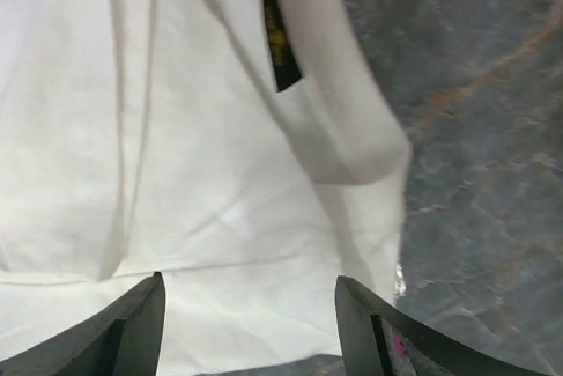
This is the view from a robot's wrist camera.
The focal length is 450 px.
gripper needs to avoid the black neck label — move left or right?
left

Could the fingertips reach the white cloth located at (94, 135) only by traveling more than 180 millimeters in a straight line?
no

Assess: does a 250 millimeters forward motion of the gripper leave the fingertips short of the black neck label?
no

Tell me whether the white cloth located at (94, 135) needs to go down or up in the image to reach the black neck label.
up

